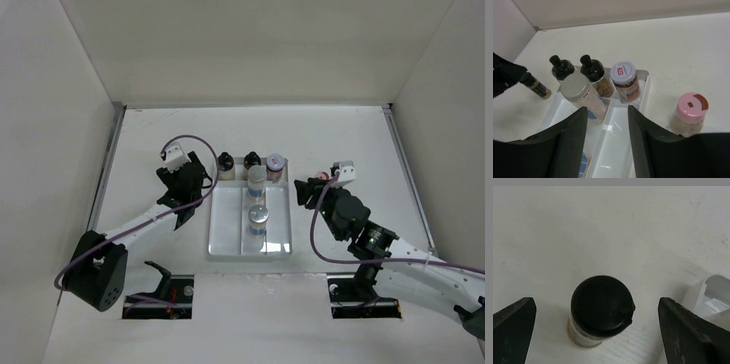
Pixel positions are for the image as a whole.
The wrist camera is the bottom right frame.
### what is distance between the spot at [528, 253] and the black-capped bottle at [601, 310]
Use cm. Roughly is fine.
They're about 15 cm apart.

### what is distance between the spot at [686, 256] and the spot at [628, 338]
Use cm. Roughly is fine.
They're about 12 cm apart.

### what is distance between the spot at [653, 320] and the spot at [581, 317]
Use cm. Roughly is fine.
They're about 14 cm apart.

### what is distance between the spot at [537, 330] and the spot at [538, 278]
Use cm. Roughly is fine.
They're about 5 cm apart.

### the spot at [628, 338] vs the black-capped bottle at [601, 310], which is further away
It's the spot at [628, 338].

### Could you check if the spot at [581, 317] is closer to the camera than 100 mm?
no

